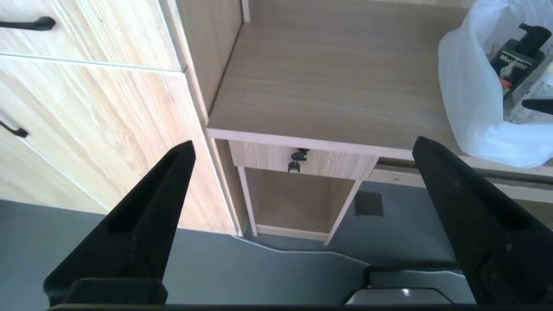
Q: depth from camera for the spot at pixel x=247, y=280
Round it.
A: about 103 cm
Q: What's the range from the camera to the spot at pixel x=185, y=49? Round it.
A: about 40 cm
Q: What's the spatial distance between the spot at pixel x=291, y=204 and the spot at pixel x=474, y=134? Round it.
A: about 70 cm
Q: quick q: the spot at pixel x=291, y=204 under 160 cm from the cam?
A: yep
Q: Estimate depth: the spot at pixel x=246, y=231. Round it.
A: about 113 cm
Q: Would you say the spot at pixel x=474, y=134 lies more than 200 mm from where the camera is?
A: yep
